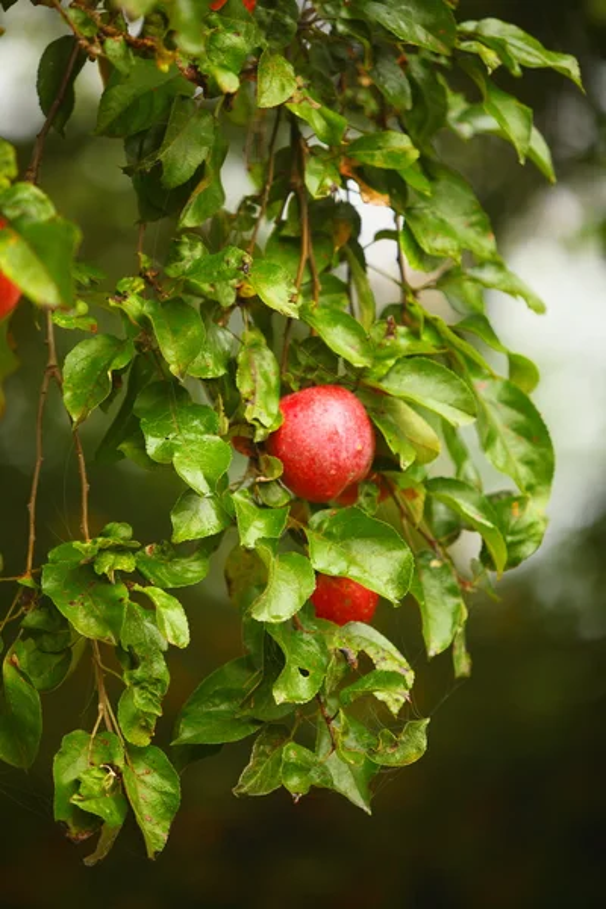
Seen from the camera, the brown branch at 267,182 lies at a depth of 95.3 cm.
Measured from the camera, the ripe red apple at 323,441 is 89.6 cm away.
Relative to the camera, the green leaf at 515,437 sits at a depth of 103.0 cm.
In camera coordinates, pixel 377,191 has a depth of 101.9 cm.
Pixel 59,637 lies at roughly 87.2 cm from the camera.
From the brown branch at 267,182 to the green leaf at 515,437 it is 22.0 cm.
The depth of pixel 99,609 is 83.6 cm.
